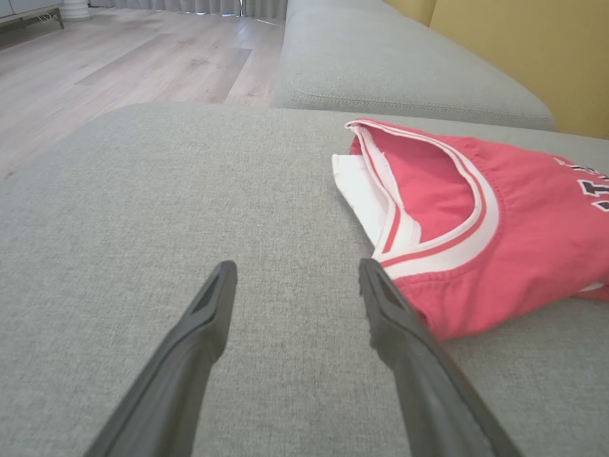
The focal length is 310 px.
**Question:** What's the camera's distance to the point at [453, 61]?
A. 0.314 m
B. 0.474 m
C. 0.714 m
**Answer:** C

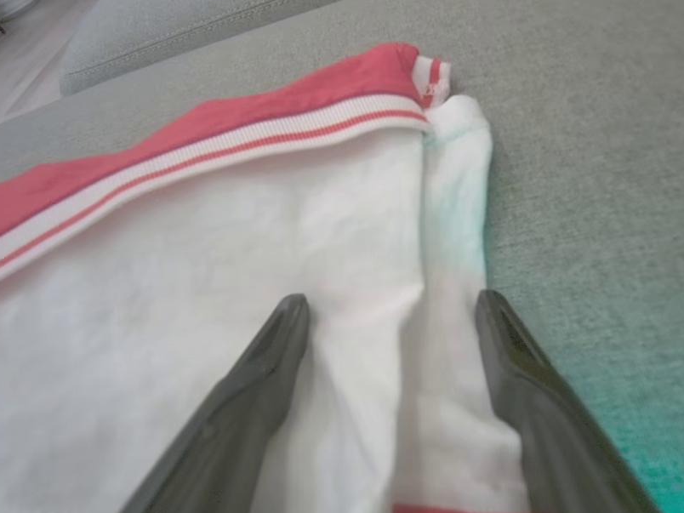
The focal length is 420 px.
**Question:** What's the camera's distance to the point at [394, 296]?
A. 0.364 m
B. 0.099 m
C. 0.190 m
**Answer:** B

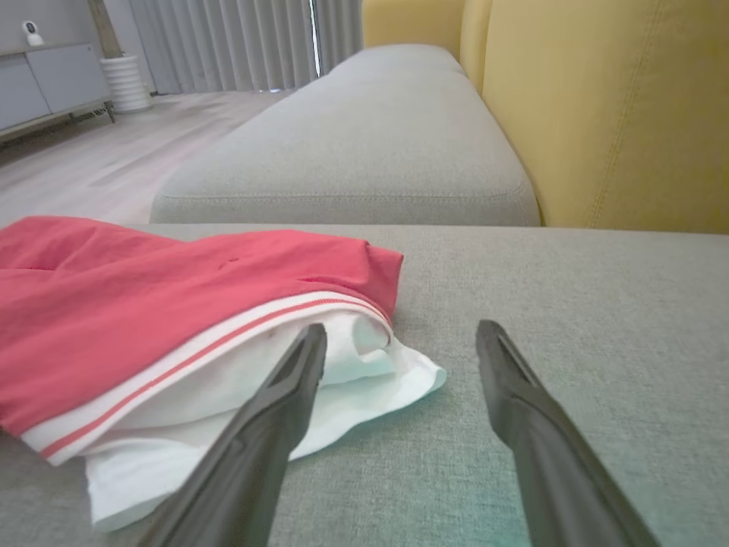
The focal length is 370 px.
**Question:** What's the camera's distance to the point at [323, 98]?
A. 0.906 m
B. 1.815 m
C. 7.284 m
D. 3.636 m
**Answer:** A

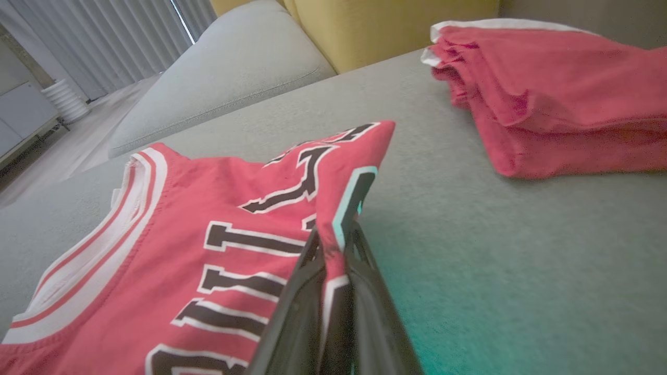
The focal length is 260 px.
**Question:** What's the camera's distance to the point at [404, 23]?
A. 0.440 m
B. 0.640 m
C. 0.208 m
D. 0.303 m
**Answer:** A

